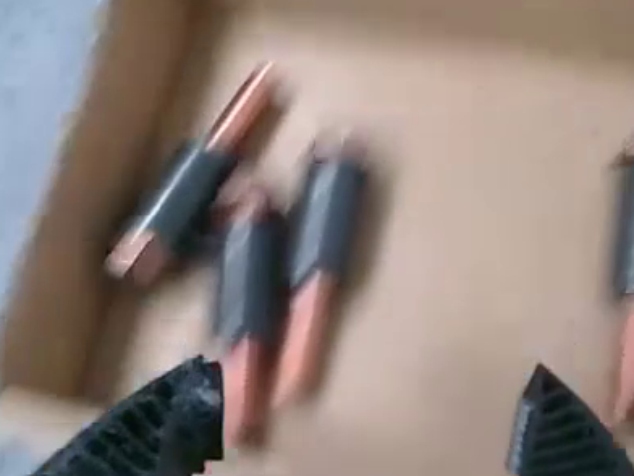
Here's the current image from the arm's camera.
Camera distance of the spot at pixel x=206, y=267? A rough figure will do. 8 inches
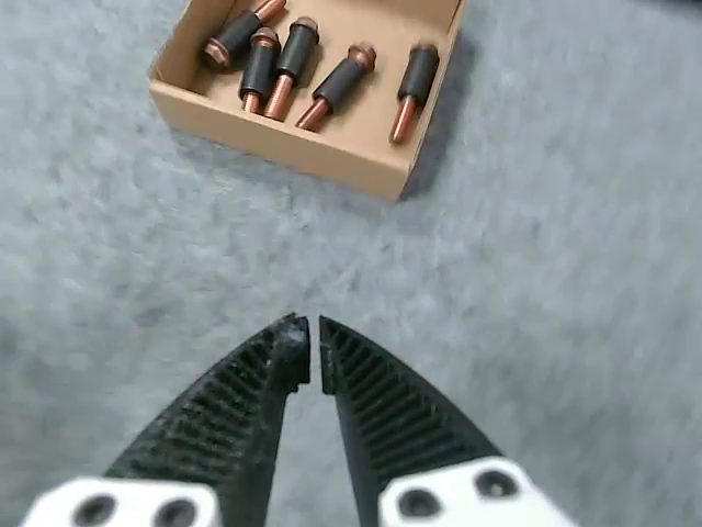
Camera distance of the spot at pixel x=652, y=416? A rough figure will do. 11 inches
